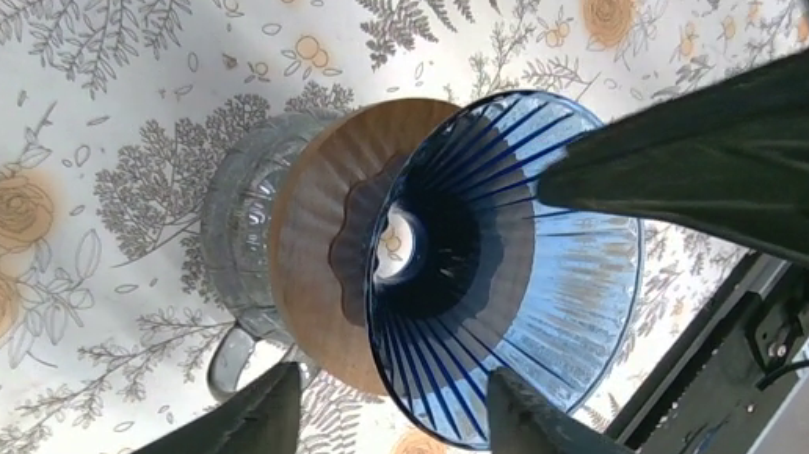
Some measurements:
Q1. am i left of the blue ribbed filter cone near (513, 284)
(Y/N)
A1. Y

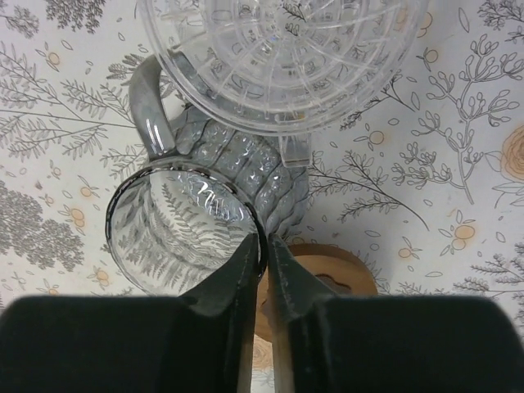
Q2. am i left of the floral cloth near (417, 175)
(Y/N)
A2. Y

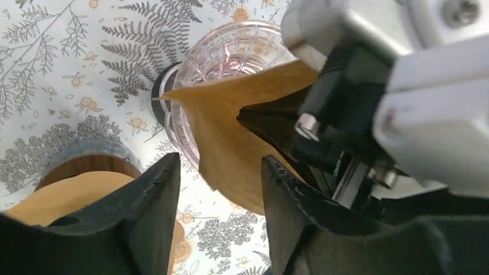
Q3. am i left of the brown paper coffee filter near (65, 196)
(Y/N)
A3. N

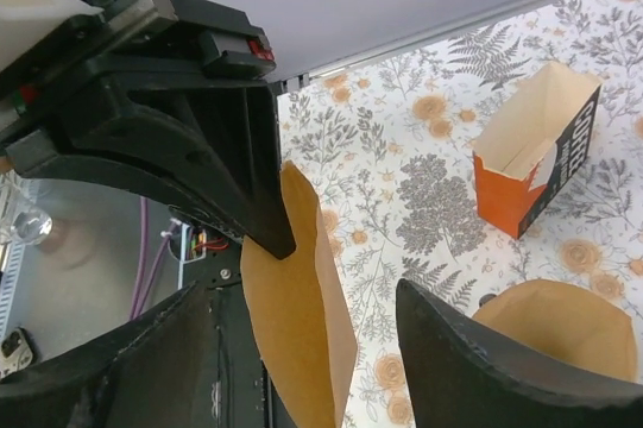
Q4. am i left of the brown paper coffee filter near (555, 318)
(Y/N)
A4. Y

